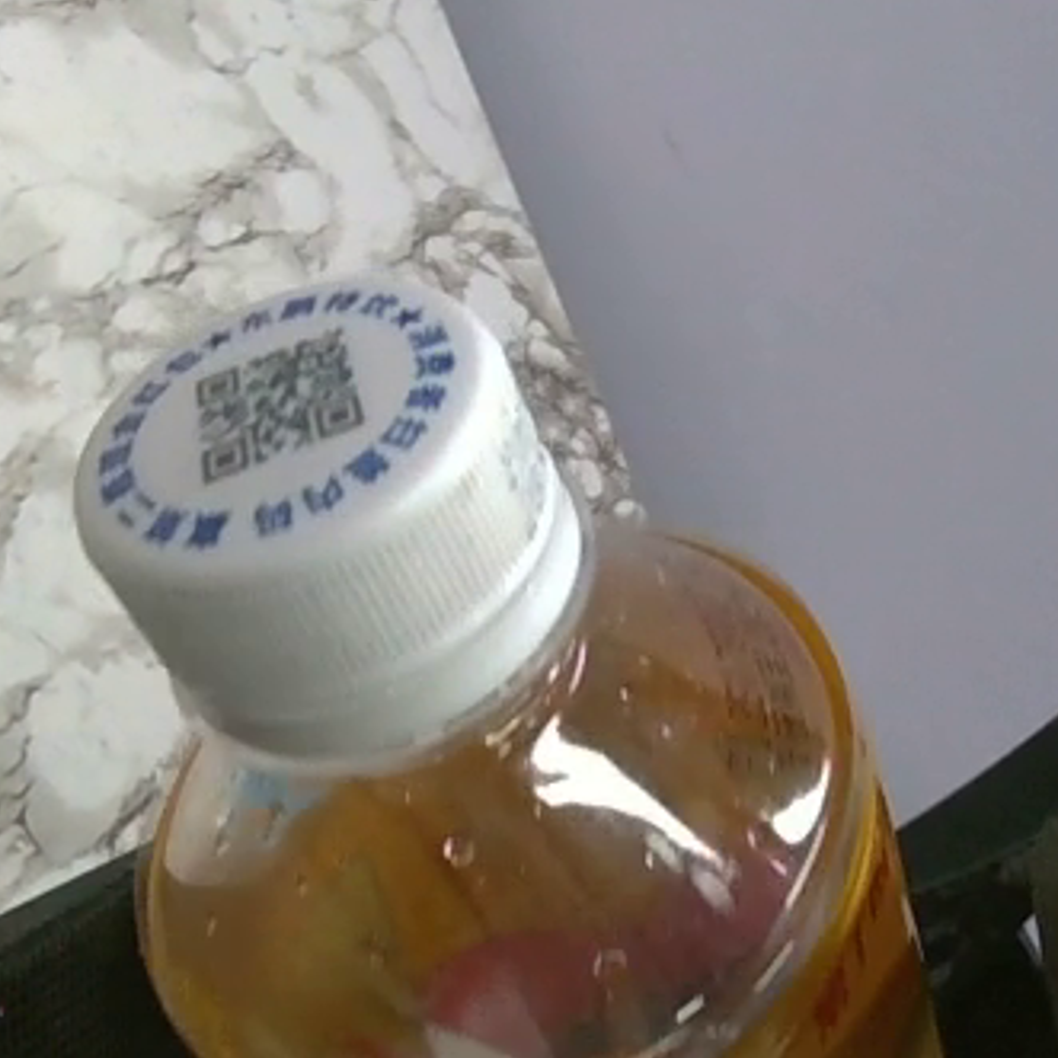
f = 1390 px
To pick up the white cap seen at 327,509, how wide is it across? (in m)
I'd say 0.028 m.
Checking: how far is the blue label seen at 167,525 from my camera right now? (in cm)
8.3 cm.
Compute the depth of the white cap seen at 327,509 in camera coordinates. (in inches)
Estimated at 3.2 in.
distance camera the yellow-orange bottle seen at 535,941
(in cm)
10.1 cm or so.
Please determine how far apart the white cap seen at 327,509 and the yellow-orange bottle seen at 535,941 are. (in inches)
About 1.4 in.
